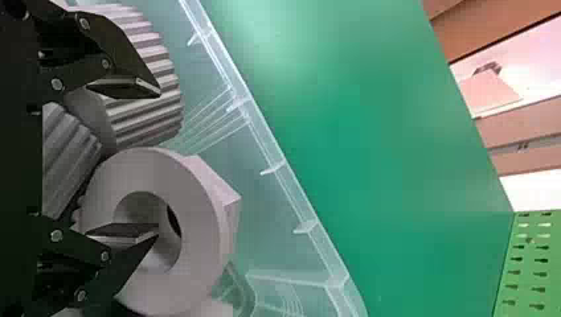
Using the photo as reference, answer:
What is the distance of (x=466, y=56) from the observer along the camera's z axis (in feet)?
7.269

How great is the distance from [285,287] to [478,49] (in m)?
2.590

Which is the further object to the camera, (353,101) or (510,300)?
(510,300)

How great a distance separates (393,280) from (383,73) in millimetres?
392

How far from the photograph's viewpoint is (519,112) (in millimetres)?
1824

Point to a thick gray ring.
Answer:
(201,218)

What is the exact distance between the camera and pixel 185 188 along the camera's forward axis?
15.4 cm

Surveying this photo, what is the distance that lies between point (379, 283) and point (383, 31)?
0.509m

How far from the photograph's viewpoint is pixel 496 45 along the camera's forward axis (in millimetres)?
2066

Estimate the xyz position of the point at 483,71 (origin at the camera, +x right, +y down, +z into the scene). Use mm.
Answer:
(1528, -677, 2141)

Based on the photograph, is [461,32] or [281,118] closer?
[281,118]

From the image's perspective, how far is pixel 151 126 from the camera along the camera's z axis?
0.646 feet

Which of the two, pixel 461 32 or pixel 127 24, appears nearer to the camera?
pixel 127 24

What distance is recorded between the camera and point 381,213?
1.581 feet

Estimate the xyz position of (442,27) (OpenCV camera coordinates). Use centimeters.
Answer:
(127.1, -106.4, 223.7)

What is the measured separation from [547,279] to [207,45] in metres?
0.892

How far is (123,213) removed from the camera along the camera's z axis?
0.166 meters

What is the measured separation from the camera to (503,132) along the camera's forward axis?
1690 mm
